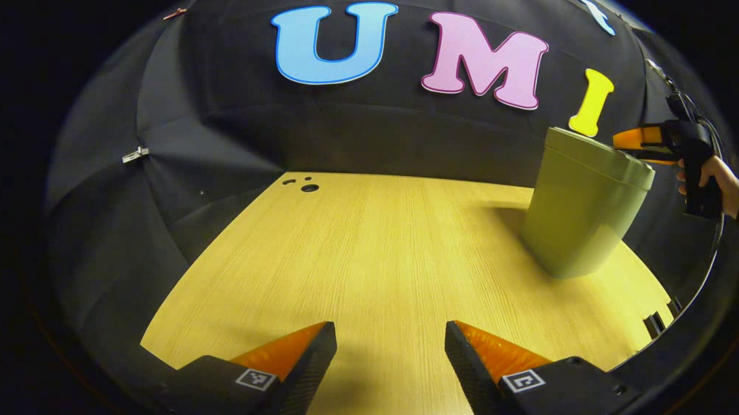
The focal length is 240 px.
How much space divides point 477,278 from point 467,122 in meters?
0.485

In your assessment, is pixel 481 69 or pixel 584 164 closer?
pixel 584 164

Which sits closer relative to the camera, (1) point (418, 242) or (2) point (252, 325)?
(2) point (252, 325)

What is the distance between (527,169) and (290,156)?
775mm

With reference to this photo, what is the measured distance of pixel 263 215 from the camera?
54.4cm

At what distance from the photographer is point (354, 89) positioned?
1.797 feet

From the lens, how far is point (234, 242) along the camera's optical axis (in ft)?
1.436

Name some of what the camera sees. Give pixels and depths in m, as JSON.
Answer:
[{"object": "wooden worktop", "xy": [374, 260], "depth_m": 0.412}, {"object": "closed green bin", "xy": [582, 212], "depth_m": 0.267}]

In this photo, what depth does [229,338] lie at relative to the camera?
0.238m

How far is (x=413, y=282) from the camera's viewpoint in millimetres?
362

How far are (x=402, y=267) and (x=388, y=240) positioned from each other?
0.282ft

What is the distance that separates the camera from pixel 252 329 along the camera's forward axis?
26.0cm

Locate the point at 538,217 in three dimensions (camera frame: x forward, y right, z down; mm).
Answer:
(407, 359, 18)

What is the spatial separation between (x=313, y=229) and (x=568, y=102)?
2.822ft

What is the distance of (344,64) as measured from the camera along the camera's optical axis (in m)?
0.493

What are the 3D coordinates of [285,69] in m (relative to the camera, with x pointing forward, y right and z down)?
(0.488, -0.228, -0.417)

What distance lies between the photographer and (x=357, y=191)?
66.4cm

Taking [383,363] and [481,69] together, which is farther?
[481,69]
